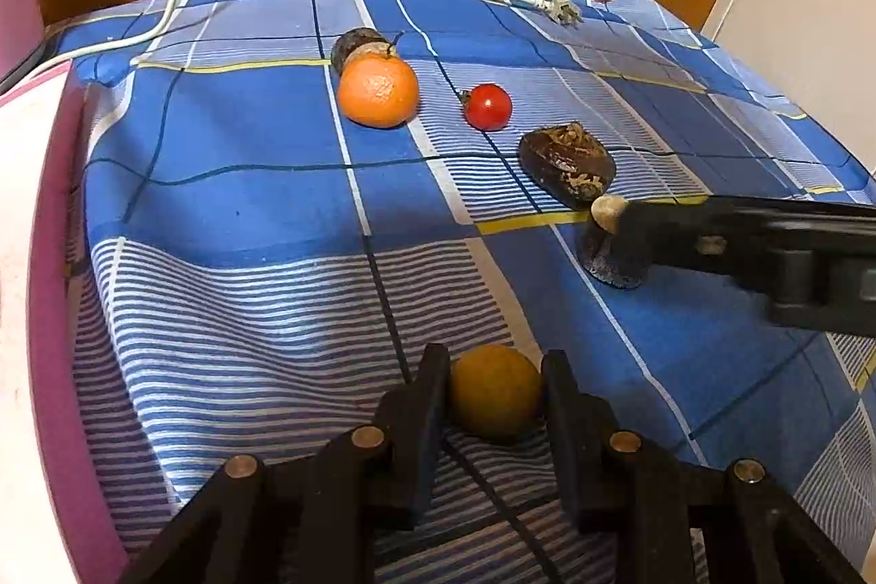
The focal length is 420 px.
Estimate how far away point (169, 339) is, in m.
0.086
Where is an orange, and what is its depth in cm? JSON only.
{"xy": [378, 87], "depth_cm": 18.1}
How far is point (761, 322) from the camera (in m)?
0.172
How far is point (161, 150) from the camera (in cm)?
14.5
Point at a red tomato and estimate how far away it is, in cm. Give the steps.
Location: (488, 108)
Edge pixels: (463, 107), (512, 107)
Size in pixels = 512 - 463 = 49 px
Real size ≈ 2.6 cm
Distance = focal length · real size / size in pixels = 420 · 2.6 / 49 = 22.3 cm
